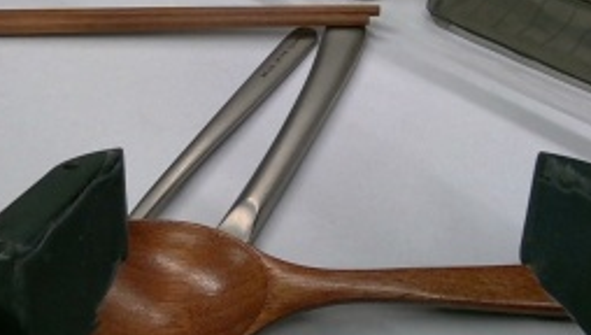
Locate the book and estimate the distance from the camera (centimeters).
This image doesn't seem to have a book in it.
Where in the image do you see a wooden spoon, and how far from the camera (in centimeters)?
[189, 296], 13 cm
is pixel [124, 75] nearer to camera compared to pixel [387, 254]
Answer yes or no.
No
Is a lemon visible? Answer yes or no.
No
